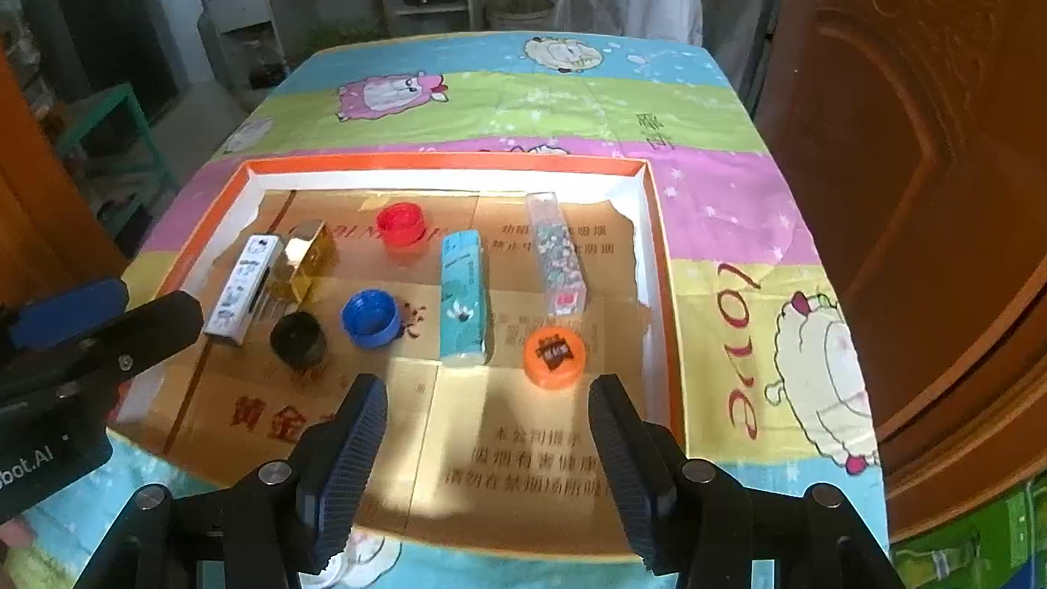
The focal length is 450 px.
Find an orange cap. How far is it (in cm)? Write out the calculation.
Position in the image: (554, 351)
Endpoints: (523, 357), (586, 357)
Span in pixels = 586 - 523 = 63 px
Physical span: about 2.9 cm
Distance from the camera = focal length * physical span / span in pixels = 450 * 2.9 / 63 = 20.7 cm
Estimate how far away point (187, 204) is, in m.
0.338
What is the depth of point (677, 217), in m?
0.283
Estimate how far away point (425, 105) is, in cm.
40.5
